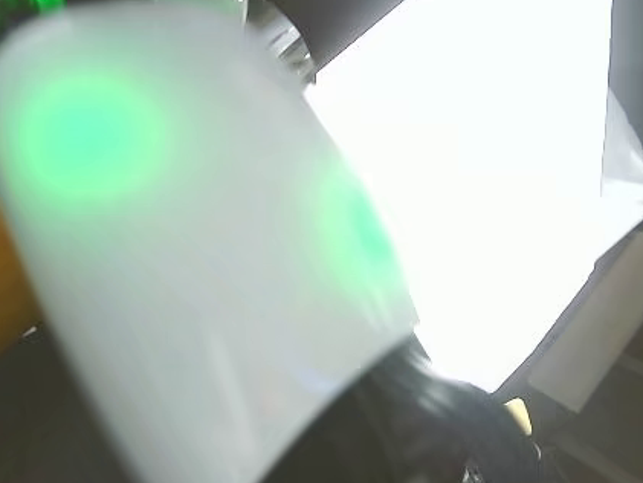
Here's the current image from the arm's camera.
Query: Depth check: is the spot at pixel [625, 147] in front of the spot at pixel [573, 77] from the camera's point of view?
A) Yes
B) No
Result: B
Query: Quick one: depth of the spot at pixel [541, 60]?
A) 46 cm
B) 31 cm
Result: A
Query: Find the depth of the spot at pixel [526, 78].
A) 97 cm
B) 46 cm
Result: B
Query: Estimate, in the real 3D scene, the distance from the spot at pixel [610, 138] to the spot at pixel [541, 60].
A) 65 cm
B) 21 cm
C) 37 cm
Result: B
